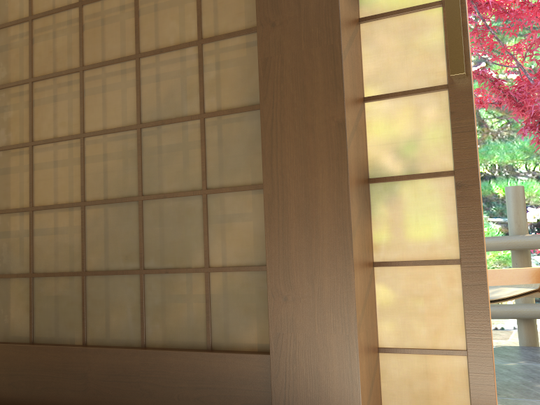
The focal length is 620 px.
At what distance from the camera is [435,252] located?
1.79 meters

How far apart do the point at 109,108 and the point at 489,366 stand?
1481mm

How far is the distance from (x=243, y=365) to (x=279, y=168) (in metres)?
0.59

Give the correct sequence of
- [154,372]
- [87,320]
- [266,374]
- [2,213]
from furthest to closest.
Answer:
1. [2,213]
2. [87,320]
3. [154,372]
4. [266,374]

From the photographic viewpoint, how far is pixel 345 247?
169cm

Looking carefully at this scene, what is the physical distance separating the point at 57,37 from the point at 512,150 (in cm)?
632

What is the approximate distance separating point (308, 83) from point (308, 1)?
9.4 inches

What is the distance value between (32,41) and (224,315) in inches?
52.3

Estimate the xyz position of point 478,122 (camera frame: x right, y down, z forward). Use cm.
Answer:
(251, -96, 758)

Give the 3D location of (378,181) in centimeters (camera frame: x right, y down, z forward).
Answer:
(32, -6, 187)

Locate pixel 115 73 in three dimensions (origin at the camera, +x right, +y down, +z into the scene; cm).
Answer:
(-55, -46, 219)

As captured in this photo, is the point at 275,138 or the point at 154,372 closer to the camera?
the point at 275,138

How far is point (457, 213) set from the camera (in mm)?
1760

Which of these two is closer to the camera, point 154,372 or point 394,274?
point 394,274

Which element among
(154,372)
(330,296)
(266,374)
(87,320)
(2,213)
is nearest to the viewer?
(330,296)

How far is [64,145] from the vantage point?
7.45 ft

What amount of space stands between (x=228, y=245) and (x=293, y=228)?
0.92 feet

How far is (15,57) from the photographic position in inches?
94.8

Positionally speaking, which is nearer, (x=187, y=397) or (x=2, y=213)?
(x=187, y=397)

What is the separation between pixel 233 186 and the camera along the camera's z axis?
1955mm

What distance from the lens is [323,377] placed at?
169 centimetres

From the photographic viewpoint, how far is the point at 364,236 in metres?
1.79

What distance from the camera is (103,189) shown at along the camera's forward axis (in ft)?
7.14
